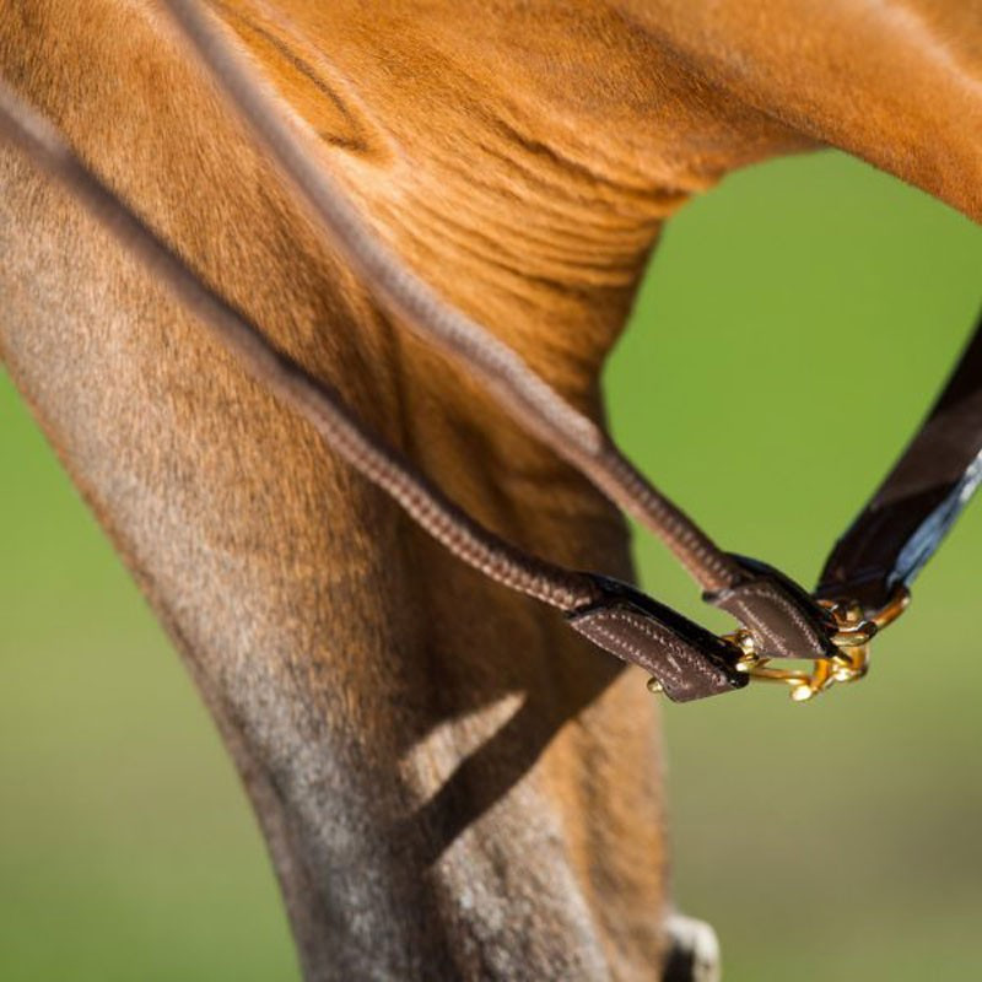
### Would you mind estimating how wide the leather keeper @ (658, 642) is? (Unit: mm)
approx. 23 mm

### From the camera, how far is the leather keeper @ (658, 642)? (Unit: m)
approx. 0.915 m

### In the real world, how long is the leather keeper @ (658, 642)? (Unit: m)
approx. 0.060 m

